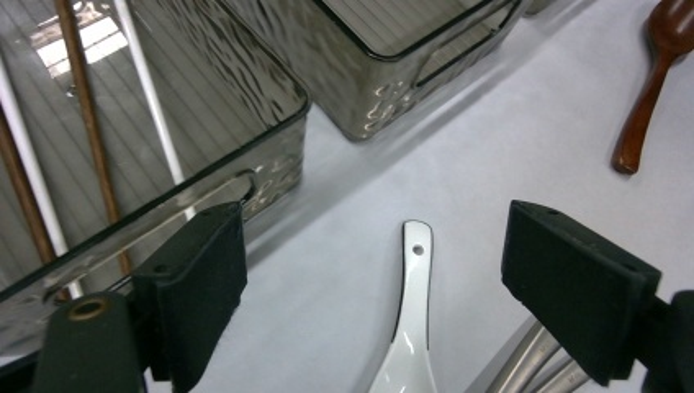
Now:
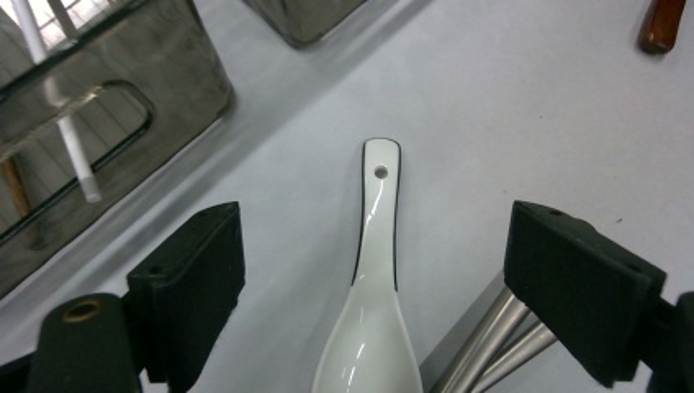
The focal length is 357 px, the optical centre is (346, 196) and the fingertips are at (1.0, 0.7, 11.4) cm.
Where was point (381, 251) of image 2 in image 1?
[417, 313]
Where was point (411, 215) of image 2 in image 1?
[439, 287]
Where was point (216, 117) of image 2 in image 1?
[286, 191]
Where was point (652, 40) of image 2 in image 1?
[621, 163]
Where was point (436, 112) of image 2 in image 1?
[459, 203]
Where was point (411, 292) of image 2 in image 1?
[437, 352]
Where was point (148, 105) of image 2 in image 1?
[253, 185]
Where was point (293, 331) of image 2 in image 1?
[339, 380]
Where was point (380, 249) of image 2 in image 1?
[416, 312]
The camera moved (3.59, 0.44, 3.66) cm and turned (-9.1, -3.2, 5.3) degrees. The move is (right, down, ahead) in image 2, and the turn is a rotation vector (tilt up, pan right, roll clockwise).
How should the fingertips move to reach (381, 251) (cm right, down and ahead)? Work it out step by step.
Same point in image 1: (417, 313)
Lens distortion: small
Corrected for the turn = (417, 313) rotated by (9.1, 3.2, -5.3) degrees = (443, 246)
Parallax in x = 443 − 381 = 62 px
Pixels from centre = 443 − 346 = 97 px
Depth = (focal length × move right − pixels from centre × move ahead) ÷ parallax = (357 × 3.59 − 97 × 3.66) ÷ 62 = (1281.63 − 355.02) ÷ 62 = 926.61 ÷ 62 = 14.9 cm
Right of the camera = (x − centre x) × depth ÷ focal length = (381 − 346) × 14.9 ÷ 357 = 1.5 cm
Down from the camera = (y − centre y) × depth ÷ focal length = (251 − 196) × 14.9 ÷ 357 = 2.3 cm
From the fingertips = (right, down, depth) − fingertips = (1.5, 2.3, 14.9) − (1.0, 0.7, 11.4) = (0.5, 1.6, 3.5) cm
Between the fingers? no
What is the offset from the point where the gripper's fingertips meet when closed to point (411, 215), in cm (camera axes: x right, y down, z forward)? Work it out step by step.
Same point in image 1: (439, 287)
Lens distortion: small
Corrected for the turn = (439, 287) rotated by (9.1, 3.2, -5.3) degrees = (463, 220)
Parallax in x = 463 − 411 = 52 px
Pixels from centre = 463 − 346 = 117 px
Depth = (focal length × move right − pixels from centre × move ahead) ÷ parallax = (357 × 3.59 − 117 × 3.66) ÷ 52 = (1281.63 − 428.22) ÷ 52 = 853.41 ÷ 52 = 16.4 cm
Right of the camera = (x − centre x) × depth ÷ focal length = (411 − 346) × 16.4 ÷ 357 = 3.0 cm
Down from the camera = (y − centre y) × depth ÷ focal length = (215 − 196) × 16.4 ÷ 357 = 0.9 cm
From the fingertips = (right, down, depth) − fingertips = (3.0, 0.9, 16.4) − (1.0, 0.7, 11.4) = (2.0, 0.2, 5.0) cm
Between the fingers? no
